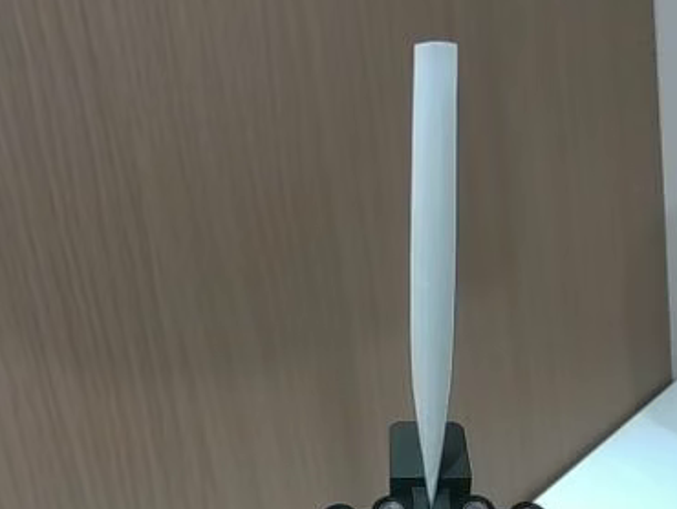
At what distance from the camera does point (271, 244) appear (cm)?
About 39 centimeters from the camera.

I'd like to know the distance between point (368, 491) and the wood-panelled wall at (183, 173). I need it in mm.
Best guess: 233 millimeters.

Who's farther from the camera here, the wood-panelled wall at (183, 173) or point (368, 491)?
Point (368, 491) is the farther one.

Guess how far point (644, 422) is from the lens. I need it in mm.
Its depth is about 712 millimeters.

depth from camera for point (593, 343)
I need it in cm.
Close to 65 centimeters.

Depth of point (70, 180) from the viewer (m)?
About 0.31 meters.

